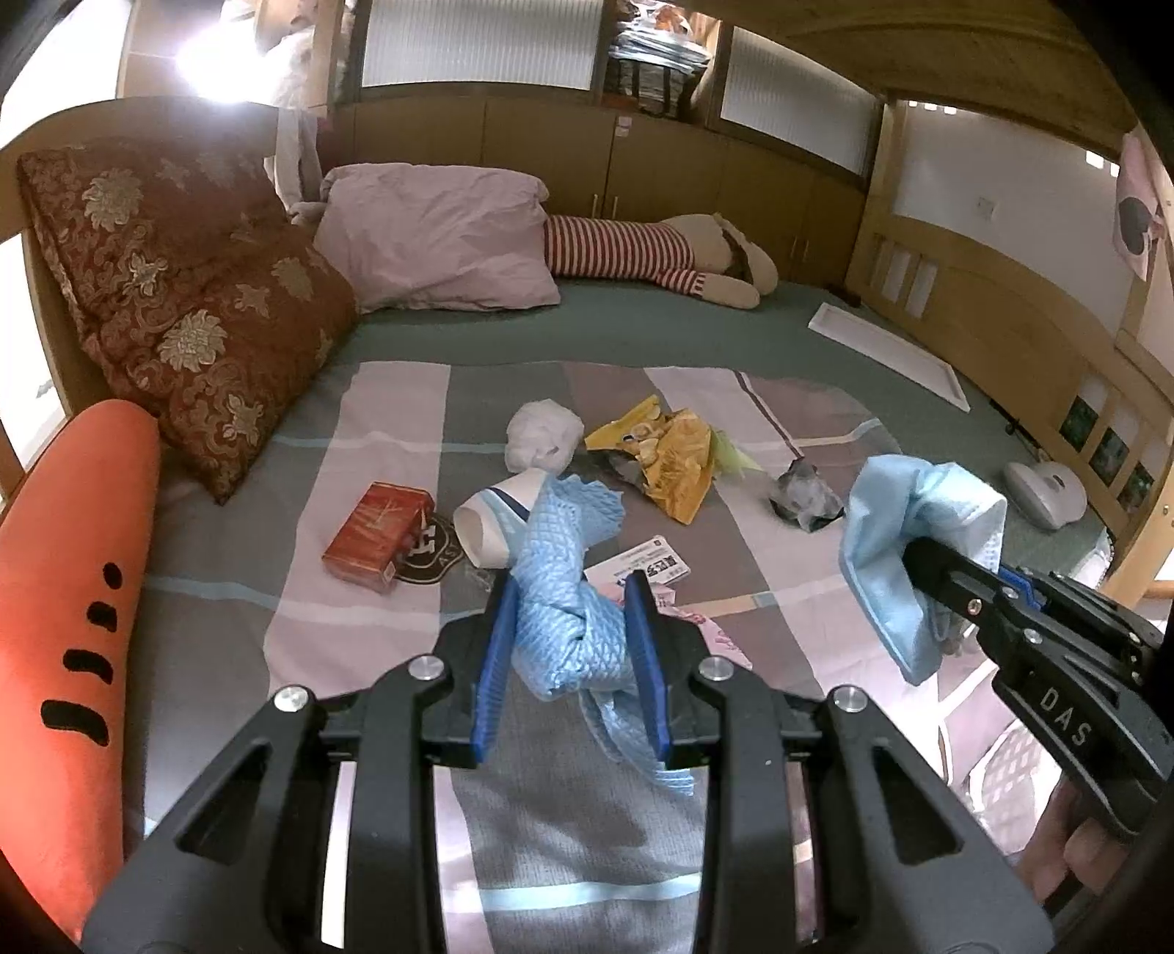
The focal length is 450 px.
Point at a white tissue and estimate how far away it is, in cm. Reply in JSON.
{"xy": [544, 435], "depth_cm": 40.6}
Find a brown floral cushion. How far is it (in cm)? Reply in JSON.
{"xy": [205, 306], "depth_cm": 32.8}
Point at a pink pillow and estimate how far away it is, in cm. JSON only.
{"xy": [413, 236], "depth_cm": 71.8}
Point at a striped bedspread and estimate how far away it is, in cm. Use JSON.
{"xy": [564, 853], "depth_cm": 18.4}
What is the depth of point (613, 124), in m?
1.042
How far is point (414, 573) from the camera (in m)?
0.327
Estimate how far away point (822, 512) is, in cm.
39.8
